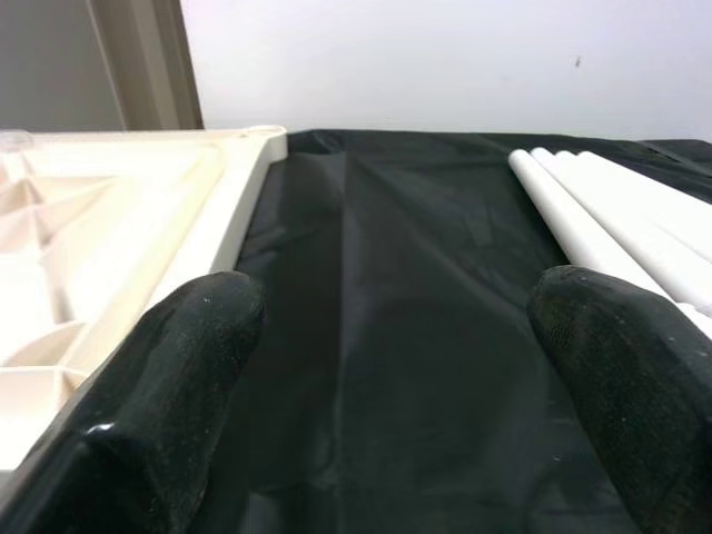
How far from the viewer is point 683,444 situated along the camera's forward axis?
2.30 inches

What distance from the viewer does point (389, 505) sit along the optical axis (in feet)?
0.624

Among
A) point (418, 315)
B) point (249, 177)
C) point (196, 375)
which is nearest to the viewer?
point (196, 375)

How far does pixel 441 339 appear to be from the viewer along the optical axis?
27.8cm

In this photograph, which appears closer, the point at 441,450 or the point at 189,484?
the point at 189,484

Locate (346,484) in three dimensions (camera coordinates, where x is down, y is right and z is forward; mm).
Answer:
(96, -7, 197)

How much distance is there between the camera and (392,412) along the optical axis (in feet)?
0.756

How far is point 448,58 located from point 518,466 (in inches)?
21.27

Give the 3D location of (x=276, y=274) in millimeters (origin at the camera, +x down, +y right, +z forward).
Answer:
(7, -64, 343)

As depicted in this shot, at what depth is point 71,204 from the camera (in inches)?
15.58

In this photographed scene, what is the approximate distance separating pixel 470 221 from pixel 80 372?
0.319 meters

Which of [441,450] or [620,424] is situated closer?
[620,424]

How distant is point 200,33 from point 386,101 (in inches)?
9.98

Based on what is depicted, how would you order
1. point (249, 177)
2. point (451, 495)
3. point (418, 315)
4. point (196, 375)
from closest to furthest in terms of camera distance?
point (196, 375), point (451, 495), point (418, 315), point (249, 177)

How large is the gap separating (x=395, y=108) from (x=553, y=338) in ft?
1.921

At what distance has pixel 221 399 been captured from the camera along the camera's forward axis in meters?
0.079

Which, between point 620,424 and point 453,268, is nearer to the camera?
point 620,424

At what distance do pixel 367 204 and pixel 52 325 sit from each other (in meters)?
0.277

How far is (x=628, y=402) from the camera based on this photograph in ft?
0.225

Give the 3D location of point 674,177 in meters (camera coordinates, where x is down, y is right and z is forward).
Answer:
(-0.100, 0.356, 0.511)

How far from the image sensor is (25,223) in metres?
0.343

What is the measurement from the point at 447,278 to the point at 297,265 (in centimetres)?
11.5

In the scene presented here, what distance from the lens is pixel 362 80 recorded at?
1.990 ft
